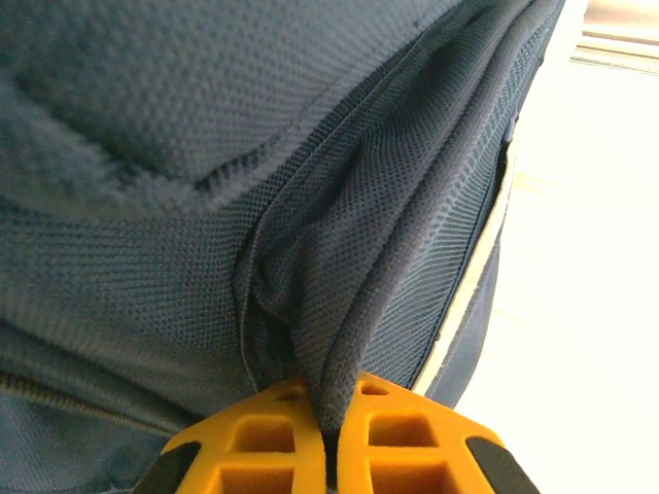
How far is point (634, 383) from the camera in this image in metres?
0.589

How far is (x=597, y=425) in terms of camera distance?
60.6 cm

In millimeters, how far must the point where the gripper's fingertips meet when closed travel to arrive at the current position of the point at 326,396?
27

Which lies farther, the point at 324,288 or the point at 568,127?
the point at 568,127

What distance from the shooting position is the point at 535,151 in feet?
2.264

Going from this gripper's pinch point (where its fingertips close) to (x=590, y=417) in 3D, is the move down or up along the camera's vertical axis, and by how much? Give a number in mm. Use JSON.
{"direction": "down", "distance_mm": 232}

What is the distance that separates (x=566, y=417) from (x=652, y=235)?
1.014 feet

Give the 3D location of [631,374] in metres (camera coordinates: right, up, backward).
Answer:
(0.457, -0.193, -0.591)

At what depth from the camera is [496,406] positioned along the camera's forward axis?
0.679 m

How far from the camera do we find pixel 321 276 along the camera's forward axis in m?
0.075

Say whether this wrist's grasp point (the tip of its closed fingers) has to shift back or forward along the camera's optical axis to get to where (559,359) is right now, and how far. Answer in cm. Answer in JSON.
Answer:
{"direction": "forward", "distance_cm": 54.6}

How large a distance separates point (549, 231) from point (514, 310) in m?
0.145

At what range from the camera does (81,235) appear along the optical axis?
6.2 centimetres

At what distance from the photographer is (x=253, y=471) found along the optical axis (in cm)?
5.9

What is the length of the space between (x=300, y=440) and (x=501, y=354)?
708mm

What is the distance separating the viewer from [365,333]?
0.222ft

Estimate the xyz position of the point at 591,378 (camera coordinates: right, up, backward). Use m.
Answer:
(0.413, -0.207, -0.616)

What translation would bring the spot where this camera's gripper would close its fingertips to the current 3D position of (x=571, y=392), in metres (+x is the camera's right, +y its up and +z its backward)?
(0.388, -0.199, -0.532)

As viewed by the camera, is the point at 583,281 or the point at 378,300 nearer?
the point at 378,300

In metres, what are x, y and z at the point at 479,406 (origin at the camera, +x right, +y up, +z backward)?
(0.268, -0.281, -0.693)

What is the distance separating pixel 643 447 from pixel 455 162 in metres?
0.733

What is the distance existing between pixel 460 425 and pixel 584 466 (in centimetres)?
73.0

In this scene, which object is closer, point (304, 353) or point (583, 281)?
point (304, 353)

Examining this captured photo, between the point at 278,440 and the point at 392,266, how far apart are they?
0.124 ft

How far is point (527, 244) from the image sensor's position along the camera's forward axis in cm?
68.1
